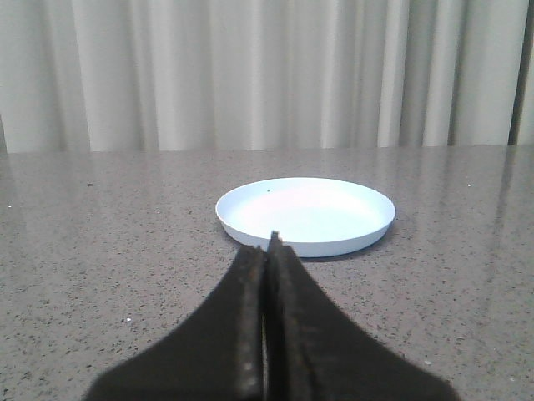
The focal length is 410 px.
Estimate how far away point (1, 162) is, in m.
0.703
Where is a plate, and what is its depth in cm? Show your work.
Pixel: (321, 216)
Endpoints: (219, 217), (393, 217)
Size in pixels = 393 - 219 = 174 px
Real size: about 17.4 cm
Depth = focal length * real size / size in pixels = 410 * 17.4 / 174 = 41.0 cm
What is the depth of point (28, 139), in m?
0.769
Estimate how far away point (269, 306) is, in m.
0.104
